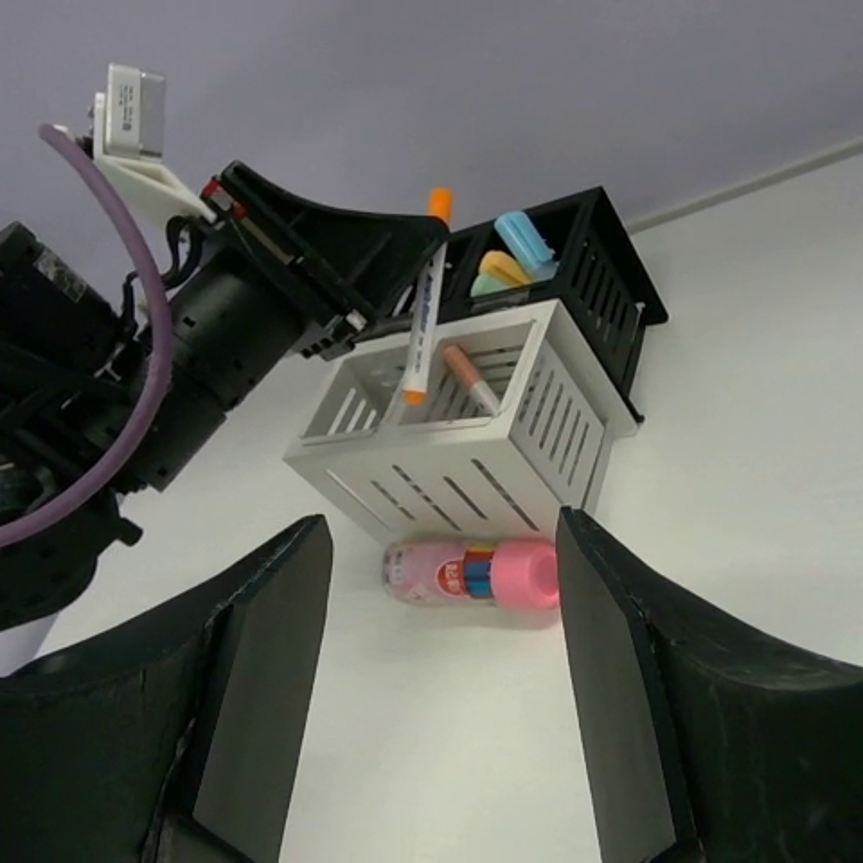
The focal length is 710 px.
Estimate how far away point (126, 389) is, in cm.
30.2
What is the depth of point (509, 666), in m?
0.440
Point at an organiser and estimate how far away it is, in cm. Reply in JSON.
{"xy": [441, 468], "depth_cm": 42.3}
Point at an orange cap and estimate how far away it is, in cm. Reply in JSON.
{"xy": [441, 196], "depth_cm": 39.3}
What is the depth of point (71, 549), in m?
0.298
